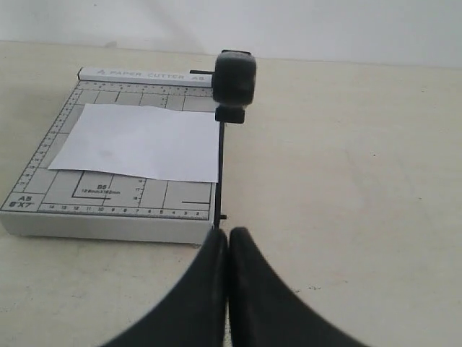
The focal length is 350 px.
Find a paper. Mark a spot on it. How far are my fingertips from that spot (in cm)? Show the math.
Where the fingertips would meet: at (228, 253), depth ~ 12.0 cm
Paper: at (140, 141), depth ~ 36.1 cm
Forward = object depth - fingertip depth = 36.1 - 12.0 = 24.1 cm
Right of the fingertips ~ -9.0 cm
Down from the fingertips ~ -5.0 cm
Distance = sqrt(forward**2 + right**2 + down**2) = sqrt(24.1**2 + (-9.0)**2 + (-5.0)**2) = 26.2 cm
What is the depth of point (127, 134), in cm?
36.8
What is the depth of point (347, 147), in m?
0.426
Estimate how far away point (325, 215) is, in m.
0.350
